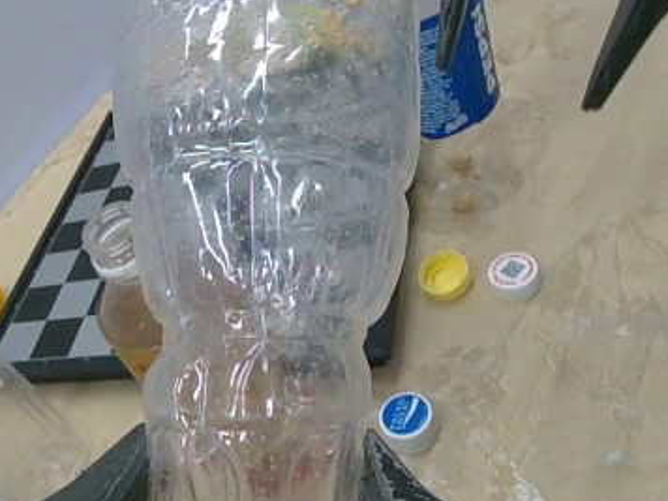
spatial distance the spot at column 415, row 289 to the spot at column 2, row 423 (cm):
25.5
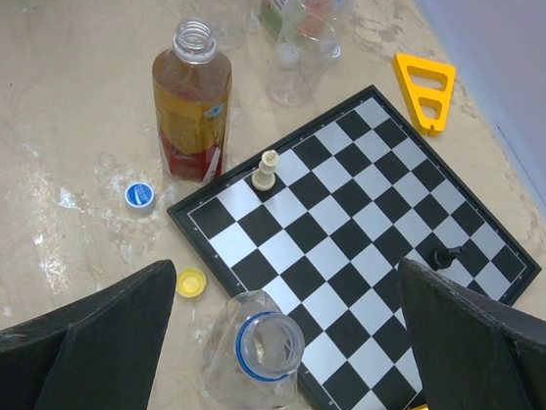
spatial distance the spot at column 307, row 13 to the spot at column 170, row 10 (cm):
23.9
